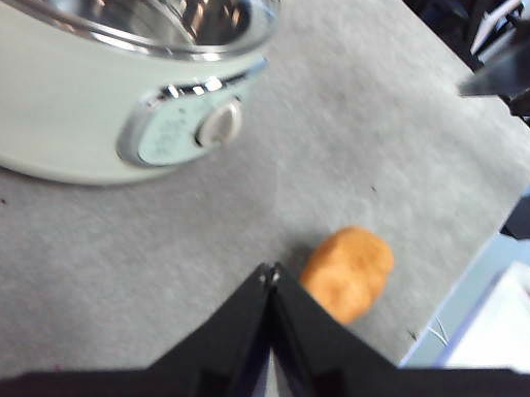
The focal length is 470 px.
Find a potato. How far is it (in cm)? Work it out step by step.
Position in the image: (346, 272)
Endpoints: (322, 242), (377, 297)
Span in the image = sqrt((377 - 322)**2 + (297 - 242)**2) = 78 px
Physical span ~ 5.8 cm
Depth = focal length * physical span / span in the image = 470 * 5.8 / 78 = 34.9 cm
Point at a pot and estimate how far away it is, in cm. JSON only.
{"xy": [86, 81], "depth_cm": 24.5}
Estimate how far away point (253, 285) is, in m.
0.113
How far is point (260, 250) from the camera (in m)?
0.381
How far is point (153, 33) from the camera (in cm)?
42.2
